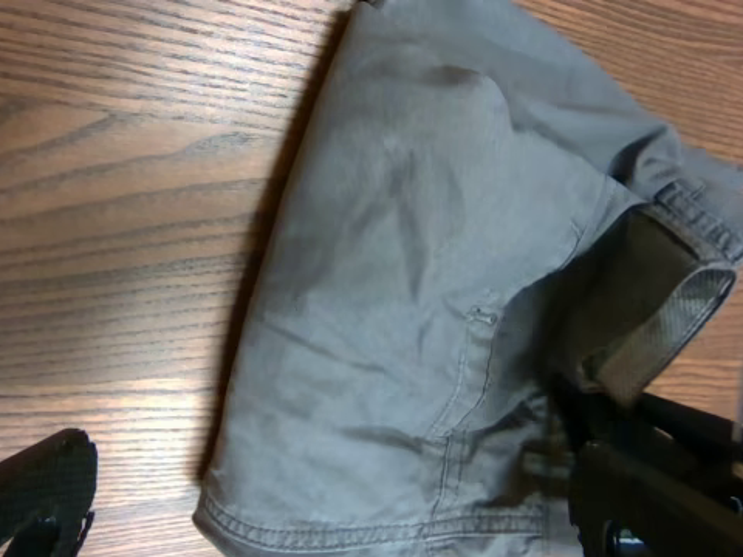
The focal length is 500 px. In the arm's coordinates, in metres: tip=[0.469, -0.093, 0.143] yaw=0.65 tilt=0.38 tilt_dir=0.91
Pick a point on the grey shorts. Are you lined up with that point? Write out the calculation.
Grey shorts: pixel (514, 240)
Spot straight below the gripper: (214, 245)
Gap right in the picture ≈ 0.135 m
Gap up in the picture ≈ 0.001 m
Picture right, in the arm's axes = (cos(yaw), sin(yaw)) = (cos(0.65), sin(0.65)) = (0.796, 0.605)
Picture up, in the arm's axes = (-sin(yaw), cos(yaw)) = (-0.605, 0.796)
Move = gap right * picture right + gap up * picture up = 0.135 * (0.796, 0.605) + 0.001 * (-0.605, 0.796) = (0.107, 0.082) m
Goal = tip + move = (0.469, -0.093) + (0.107, 0.082) = (0.576, -0.011) m
Distance to move = sqrt(0.107^2 + 0.082^2) = 0.135 m
Lined up (within 0.02 m)? 0.135 >= 0.02, so no
